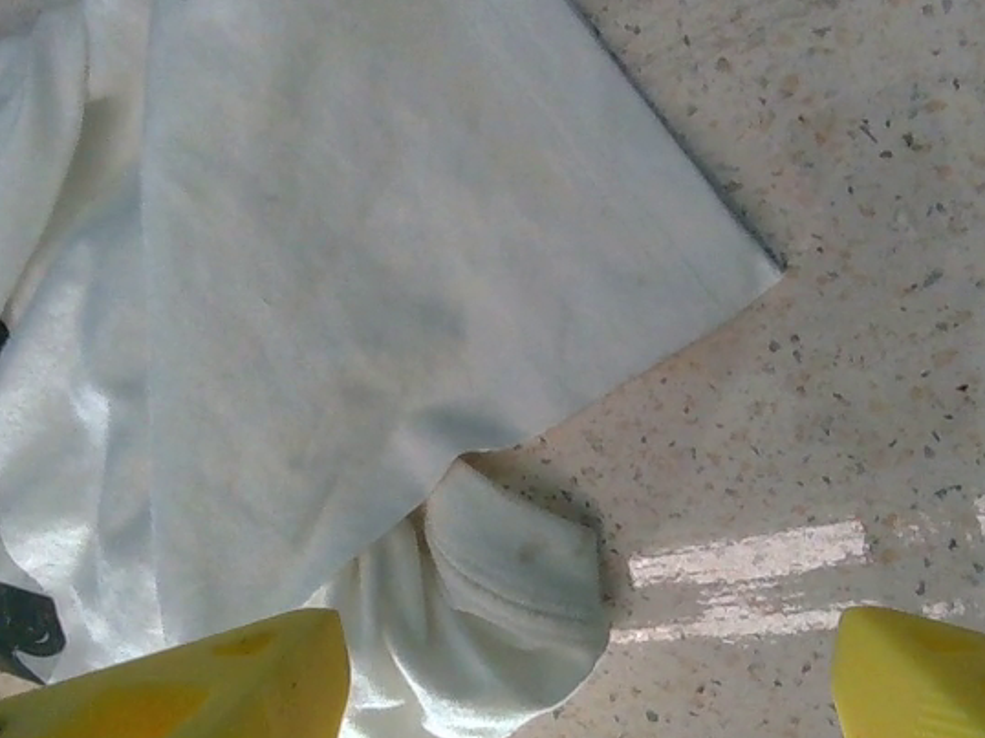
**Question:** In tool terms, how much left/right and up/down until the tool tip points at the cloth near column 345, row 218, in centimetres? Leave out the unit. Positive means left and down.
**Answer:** [6.3, -2.6]

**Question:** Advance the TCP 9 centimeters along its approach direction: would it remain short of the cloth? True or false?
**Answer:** true

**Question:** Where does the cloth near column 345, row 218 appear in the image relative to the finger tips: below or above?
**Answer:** above

